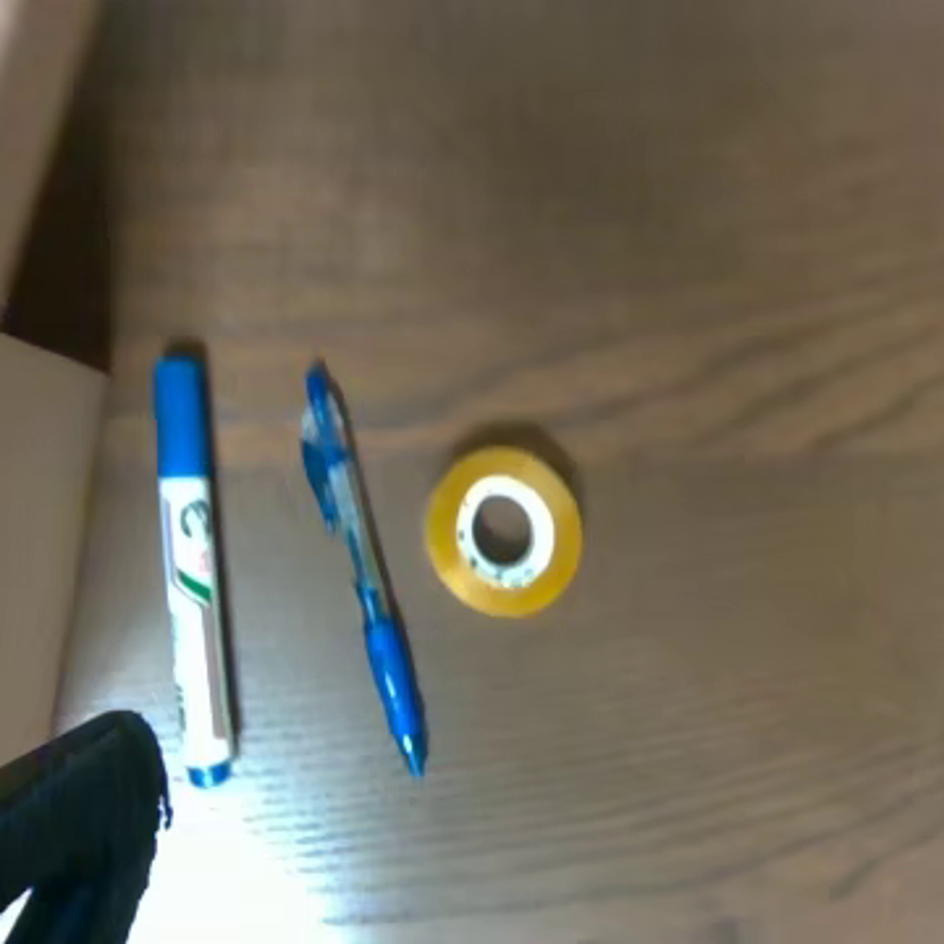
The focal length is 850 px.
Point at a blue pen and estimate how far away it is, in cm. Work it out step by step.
Position in the image: (329, 460)
Edge pixels: (307, 381), (416, 775)
Size in pixels = √((416 - 307)² + (775 - 381)²) = 409 px
Actual size ≈ 14.1 cm
Distance from the camera = focal length · actual size / size in pixels = 850 · 14.1 / 409 = 29.3 cm
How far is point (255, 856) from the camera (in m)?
0.29
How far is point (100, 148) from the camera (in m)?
0.28
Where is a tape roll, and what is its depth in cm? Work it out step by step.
Position in the image: (504, 588)
Edge pixels: (445, 474), (562, 591)
Size in pixels = √((562 - 445)² + (591 - 474)²) = 165 px
Actual size ≈ 5.7 cm
Distance from the camera = focal length · actual size / size in pixels = 850 · 5.7 / 165 = 29.4 cm
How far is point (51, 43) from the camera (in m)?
0.21
